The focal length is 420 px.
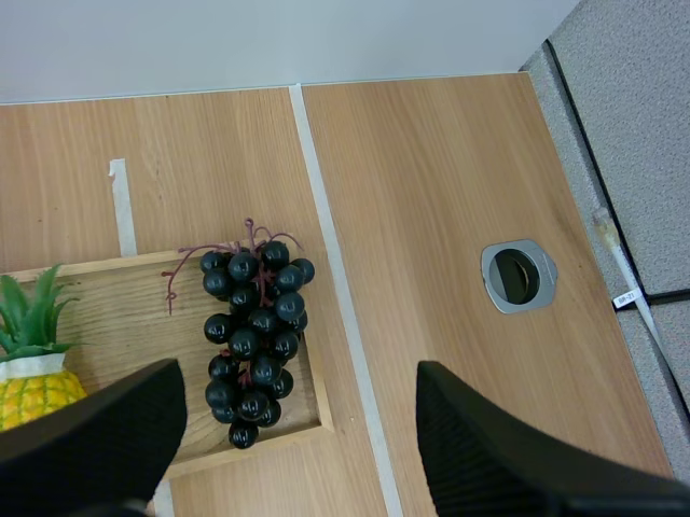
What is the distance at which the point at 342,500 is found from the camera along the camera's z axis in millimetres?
322

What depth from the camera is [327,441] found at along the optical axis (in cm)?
33.1

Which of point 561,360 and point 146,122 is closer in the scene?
point 146,122

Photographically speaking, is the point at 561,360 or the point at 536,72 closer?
the point at 561,360

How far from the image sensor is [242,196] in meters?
0.364

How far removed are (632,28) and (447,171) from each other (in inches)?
7.42

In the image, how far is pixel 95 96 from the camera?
355 millimetres

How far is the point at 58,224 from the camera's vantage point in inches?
12.87

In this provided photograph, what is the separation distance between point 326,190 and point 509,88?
0.244 m

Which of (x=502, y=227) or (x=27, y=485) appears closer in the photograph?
(x=27, y=485)

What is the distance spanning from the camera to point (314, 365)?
1.053ft

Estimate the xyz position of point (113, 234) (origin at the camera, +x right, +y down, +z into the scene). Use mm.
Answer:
(-189, -23, 334)

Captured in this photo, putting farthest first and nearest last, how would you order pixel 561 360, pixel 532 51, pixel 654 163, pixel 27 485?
pixel 532 51
pixel 561 360
pixel 654 163
pixel 27 485

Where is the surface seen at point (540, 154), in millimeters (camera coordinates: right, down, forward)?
(206, -116, 444)

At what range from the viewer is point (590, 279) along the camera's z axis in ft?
1.379

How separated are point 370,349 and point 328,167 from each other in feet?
0.557

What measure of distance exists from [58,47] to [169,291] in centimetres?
19.3

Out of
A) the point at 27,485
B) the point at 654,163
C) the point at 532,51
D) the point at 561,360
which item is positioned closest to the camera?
the point at 27,485

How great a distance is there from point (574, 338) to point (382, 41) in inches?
13.04

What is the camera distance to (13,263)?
0.314 meters

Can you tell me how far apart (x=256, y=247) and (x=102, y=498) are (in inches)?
9.64

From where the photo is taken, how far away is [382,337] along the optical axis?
0.361 m

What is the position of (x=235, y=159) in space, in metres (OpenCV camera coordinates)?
(-0.100, -0.092, 0.371)
